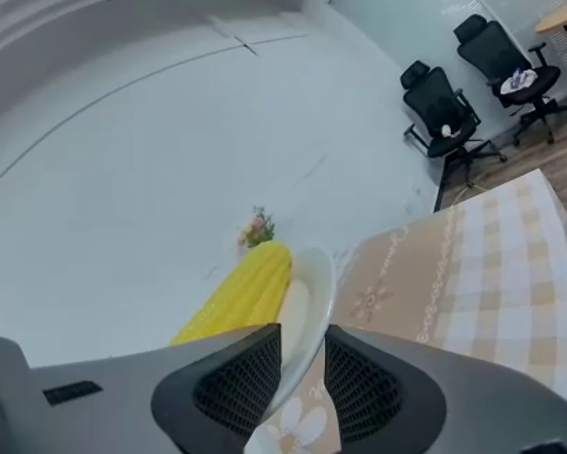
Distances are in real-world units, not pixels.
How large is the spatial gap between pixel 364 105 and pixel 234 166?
134.2 centimetres

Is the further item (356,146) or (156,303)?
(356,146)

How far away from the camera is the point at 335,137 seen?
131.8 centimetres

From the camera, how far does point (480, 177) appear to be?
1330mm

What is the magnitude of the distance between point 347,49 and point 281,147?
1870 mm

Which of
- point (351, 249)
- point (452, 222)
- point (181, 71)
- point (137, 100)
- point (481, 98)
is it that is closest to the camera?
point (452, 222)

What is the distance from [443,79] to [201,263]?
2393 millimetres

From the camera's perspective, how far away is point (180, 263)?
2.633 feet

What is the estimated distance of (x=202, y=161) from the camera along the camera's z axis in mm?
953

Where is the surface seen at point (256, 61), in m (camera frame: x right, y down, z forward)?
(-0.225, -1.202, 1.292)

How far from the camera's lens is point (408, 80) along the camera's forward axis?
162.0 centimetres

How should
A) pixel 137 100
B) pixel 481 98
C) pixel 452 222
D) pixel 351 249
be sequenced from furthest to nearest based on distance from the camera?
pixel 481 98
pixel 137 100
pixel 351 249
pixel 452 222

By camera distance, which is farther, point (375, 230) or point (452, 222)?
point (375, 230)

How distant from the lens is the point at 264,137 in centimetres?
111.3

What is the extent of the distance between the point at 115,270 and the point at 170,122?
738 mm

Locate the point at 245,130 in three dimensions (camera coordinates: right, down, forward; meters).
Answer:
(-0.215, -0.523, 1.083)

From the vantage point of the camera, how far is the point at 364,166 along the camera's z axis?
1.339 metres

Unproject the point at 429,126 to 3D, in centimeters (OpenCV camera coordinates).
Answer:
(145.3, -102.0, 168.0)

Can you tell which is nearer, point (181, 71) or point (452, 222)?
point (452, 222)

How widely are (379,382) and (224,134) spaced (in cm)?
116.2

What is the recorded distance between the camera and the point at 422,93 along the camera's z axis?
1.562 meters

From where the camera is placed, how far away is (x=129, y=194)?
79.7 centimetres

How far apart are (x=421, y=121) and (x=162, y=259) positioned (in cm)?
248.7
